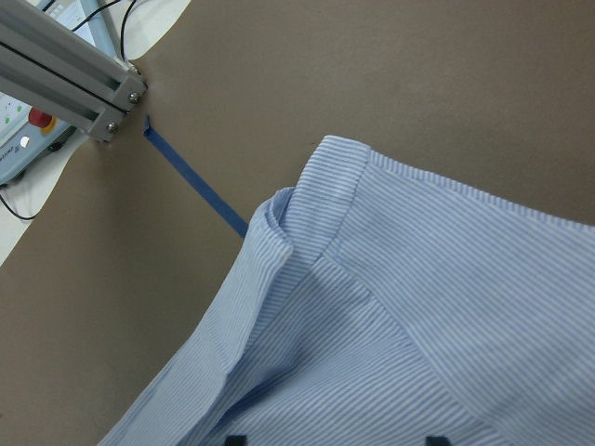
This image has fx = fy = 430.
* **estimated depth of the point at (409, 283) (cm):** 22
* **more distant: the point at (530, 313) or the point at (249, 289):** point at (249, 289)
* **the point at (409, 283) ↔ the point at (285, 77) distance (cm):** 18
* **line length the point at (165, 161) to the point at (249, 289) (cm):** 18
